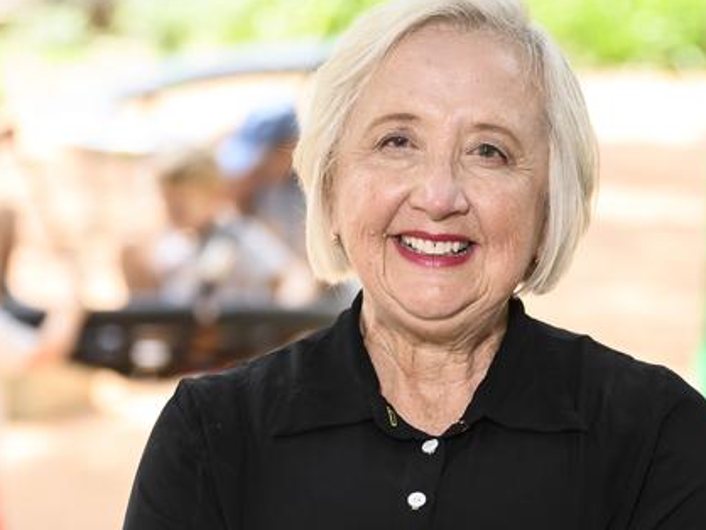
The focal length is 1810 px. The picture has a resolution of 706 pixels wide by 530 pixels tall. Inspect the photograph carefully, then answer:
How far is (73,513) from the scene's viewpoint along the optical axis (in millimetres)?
7083

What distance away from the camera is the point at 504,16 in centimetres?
184

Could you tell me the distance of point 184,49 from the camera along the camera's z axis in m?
21.0

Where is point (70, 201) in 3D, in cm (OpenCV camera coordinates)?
(-194, -43, 1240)

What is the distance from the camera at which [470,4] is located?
1.84 metres

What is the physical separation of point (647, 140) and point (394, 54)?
1417 centimetres

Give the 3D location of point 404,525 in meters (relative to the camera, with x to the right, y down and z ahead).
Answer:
(0.05, 0.26, 1.77)

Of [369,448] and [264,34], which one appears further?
[264,34]

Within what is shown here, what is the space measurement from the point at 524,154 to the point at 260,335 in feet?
19.2

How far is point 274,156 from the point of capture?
322 inches

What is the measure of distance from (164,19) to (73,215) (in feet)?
32.9

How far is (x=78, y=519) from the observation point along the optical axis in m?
7.02

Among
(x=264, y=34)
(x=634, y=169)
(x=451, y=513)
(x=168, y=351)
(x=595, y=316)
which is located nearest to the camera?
(x=451, y=513)

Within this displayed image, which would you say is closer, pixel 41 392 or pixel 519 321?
pixel 519 321

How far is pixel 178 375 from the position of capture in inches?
317

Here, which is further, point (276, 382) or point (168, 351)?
point (168, 351)

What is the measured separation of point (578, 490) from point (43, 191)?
989 cm

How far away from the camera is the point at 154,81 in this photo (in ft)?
35.3

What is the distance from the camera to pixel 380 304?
189 cm

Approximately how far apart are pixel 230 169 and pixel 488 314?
639 centimetres

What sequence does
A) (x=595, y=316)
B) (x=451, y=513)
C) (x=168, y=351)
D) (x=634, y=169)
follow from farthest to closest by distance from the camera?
(x=634, y=169), (x=595, y=316), (x=168, y=351), (x=451, y=513)

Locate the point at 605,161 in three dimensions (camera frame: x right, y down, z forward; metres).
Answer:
(2.10, -0.86, 15.10)

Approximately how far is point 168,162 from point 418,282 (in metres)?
6.98
